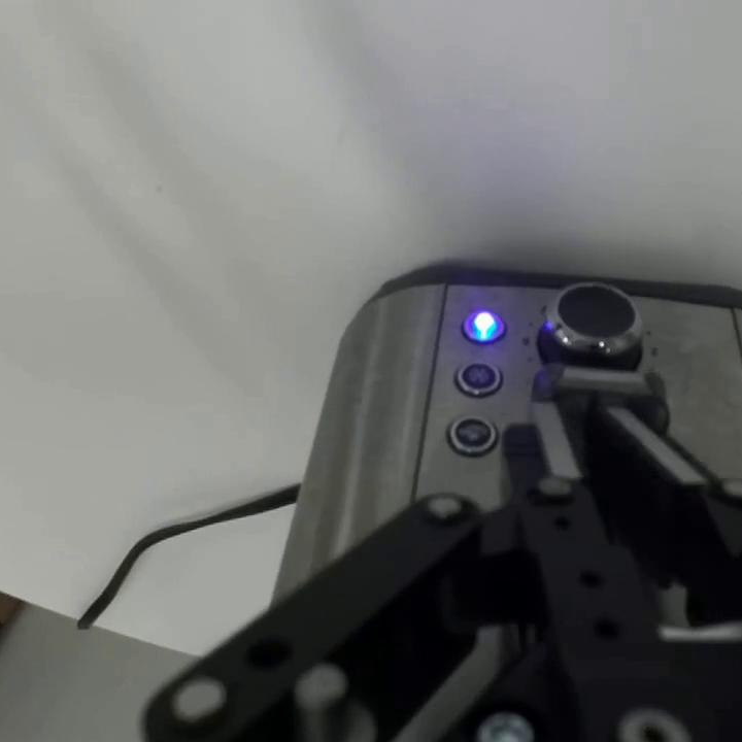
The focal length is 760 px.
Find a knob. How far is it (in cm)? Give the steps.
Location: (593, 321)
Endpoints: (545, 320), (642, 328)
Span in the image = √((642 - 545)² + (328 - 320)²) = 97 px
Real span ≈ 2.5 cm
Distance from the camera = focal length × real span / span in the image = 760 × 2.5 / 97 = 19.6 cm
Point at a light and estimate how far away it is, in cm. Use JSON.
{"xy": [482, 328], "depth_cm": 21.0}
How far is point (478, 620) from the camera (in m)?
0.123
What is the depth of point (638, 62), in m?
0.193
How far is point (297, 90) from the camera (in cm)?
21.0
